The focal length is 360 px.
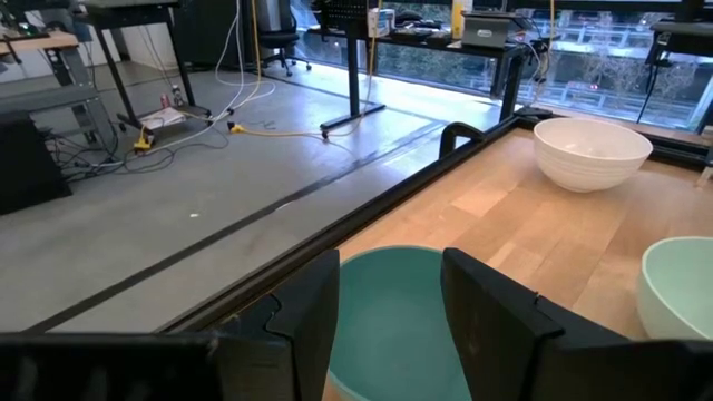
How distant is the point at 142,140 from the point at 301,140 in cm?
127.7

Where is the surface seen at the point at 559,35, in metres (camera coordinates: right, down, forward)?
(1.689, -1.425, 3.013)

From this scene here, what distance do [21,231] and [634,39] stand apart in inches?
171.14

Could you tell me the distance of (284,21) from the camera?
4486mm

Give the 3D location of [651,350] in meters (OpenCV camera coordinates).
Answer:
(0.032, 0.016, 0.039)

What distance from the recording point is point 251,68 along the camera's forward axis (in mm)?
4579

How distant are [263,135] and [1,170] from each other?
5.530ft

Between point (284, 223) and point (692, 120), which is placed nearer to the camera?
point (284, 223)

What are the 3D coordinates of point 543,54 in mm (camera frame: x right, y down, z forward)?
(1062, -868, 2071)

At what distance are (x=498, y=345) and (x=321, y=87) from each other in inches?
171.76

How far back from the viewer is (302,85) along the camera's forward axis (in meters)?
4.29

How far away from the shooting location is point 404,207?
0.52 m

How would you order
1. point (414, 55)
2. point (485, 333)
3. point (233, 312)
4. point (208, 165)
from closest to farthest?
point (485, 333), point (233, 312), point (208, 165), point (414, 55)

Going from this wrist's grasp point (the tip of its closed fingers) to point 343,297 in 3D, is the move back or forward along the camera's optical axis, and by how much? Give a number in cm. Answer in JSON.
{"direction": "forward", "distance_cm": 19.5}

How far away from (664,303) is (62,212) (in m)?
2.85

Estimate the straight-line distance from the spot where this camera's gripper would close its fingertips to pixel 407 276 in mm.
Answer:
230

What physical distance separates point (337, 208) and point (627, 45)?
8.585 feet

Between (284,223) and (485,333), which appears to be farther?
(284,223)

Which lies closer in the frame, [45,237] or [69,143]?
[45,237]

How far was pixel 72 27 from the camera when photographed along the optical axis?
2.49 meters

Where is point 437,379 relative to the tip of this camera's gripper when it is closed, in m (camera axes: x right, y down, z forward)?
(0.053, 0.124, 0.183)

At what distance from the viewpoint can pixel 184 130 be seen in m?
3.23

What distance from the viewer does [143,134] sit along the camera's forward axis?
2911 mm

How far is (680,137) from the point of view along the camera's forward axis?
2.122 feet

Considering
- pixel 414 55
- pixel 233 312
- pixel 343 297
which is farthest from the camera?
pixel 414 55

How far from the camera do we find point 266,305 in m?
0.07

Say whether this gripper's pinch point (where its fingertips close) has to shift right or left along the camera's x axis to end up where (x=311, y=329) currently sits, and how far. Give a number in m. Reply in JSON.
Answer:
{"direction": "left", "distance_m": 0.019}
